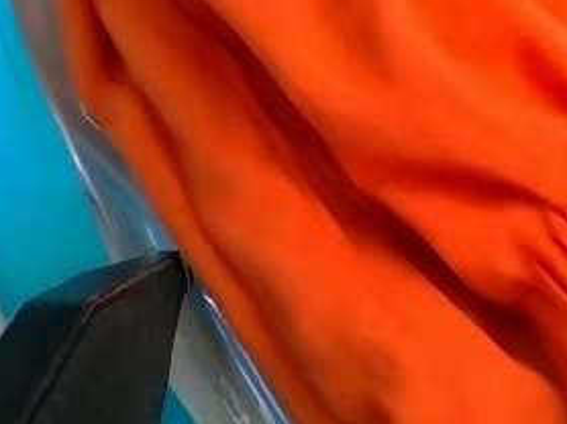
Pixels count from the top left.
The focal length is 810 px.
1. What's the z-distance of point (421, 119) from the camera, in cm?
9.2 cm
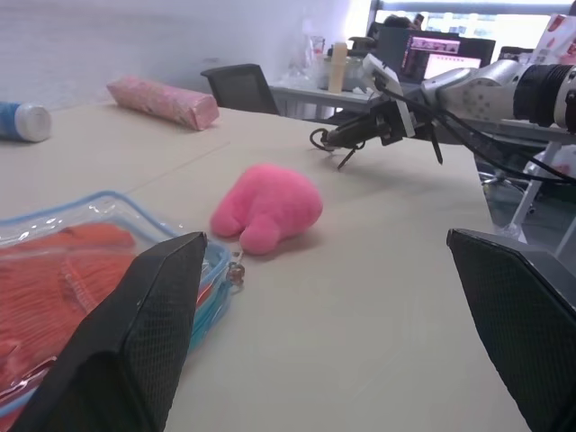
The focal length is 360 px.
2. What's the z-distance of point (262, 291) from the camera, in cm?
26.3 cm
